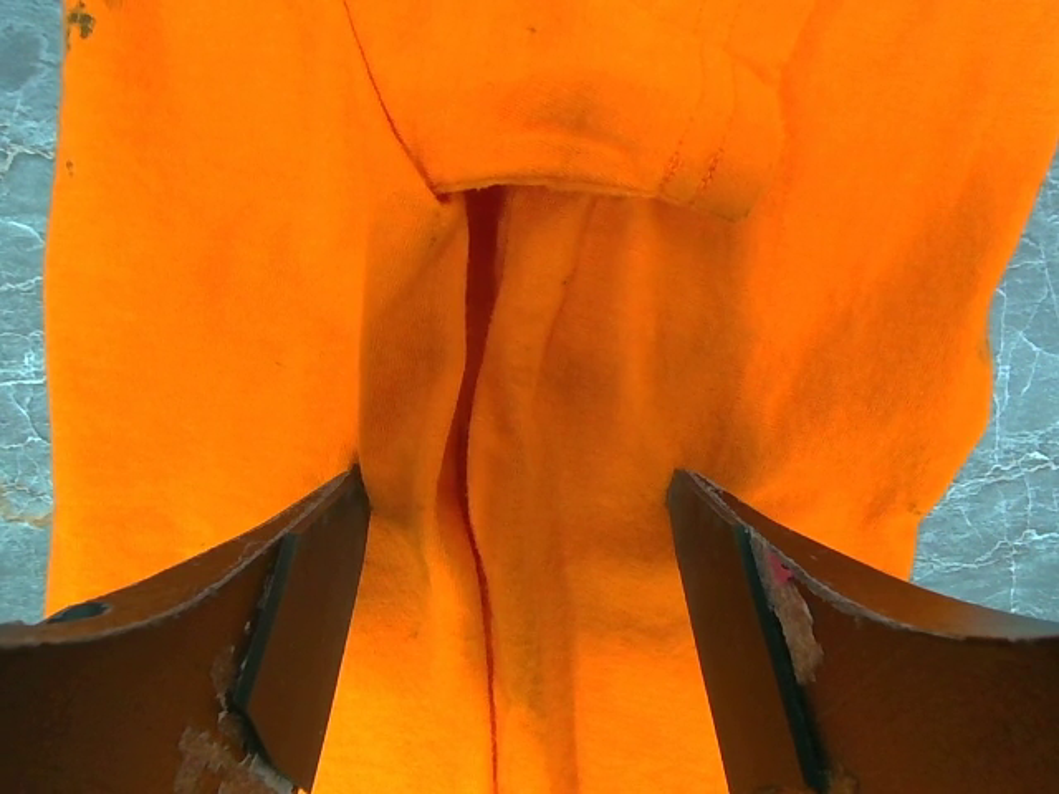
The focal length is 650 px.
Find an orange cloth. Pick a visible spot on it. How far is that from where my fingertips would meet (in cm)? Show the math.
Where the fingertips would meet: pixel (518, 489), depth ≈ 14.9 cm
Orange cloth: pixel (722, 265), depth ≈ 13.6 cm
Ahead = object depth - fingertip depth = 13.6 - 14.9 = -1.3 cm
Right of the fingertips ≈ 4.3 cm
Down from the fingertips ≈ -4.9 cm
Distance = sqrt(ahead^2 + right^2 + down^2) = sqrt((-1.3)^2 + 4.3^2 + (-4.9)^2) = 6.6 cm
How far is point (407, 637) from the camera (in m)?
0.150
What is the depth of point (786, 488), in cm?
14.4
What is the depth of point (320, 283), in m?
0.133
